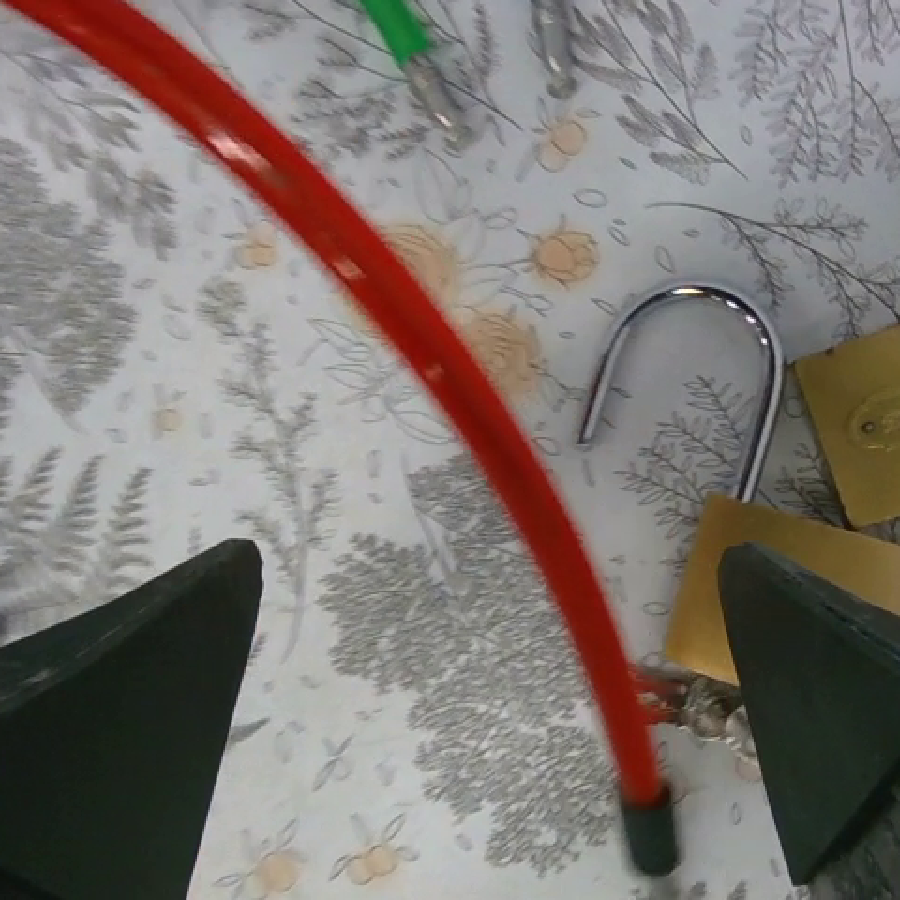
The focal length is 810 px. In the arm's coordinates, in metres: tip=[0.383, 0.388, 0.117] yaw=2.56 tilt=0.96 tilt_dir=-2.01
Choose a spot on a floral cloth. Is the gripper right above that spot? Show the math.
Floral cloth: pixel (85, 385)
Spot straight below the gripper: (559, 542)
Gap right in the picture ≈ -0.169 m
Gap up in the picture ≈ 0.054 m
Picture right, in the arm's axes = (cos(yaw), sin(yaw)) = (cos(2.56), sin(2.56)) = (-0.836, 0.549)
Picture up, in the arm's axes = (-sin(yaw), cos(yaw)) = (-0.549, -0.836)
Move = gap right * picture right + gap up * picture up = -0.169 * (-0.836, 0.549) + 0.054 * (-0.549, -0.836) = (0.112, -0.138) m
Target = tip + move = (0.383, 0.388) + (0.112, -0.138) = (0.495, 0.250) m
Distance to move = sqrt(0.112^2 + (-0.138)^2) = 0.178 m
Lined up (within 0.02 m)? 0.178 >= 0.02, so no
